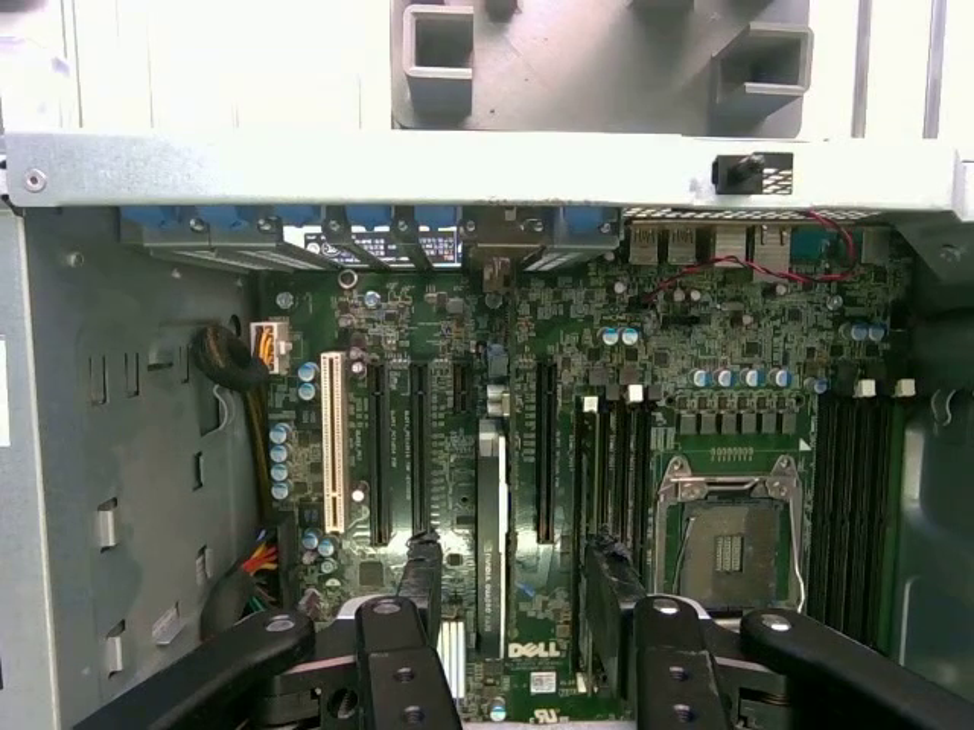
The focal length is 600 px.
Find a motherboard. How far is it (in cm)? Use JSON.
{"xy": [627, 396], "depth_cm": 28.1}
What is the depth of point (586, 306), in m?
0.292
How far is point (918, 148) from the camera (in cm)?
14.2
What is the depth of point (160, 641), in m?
0.203
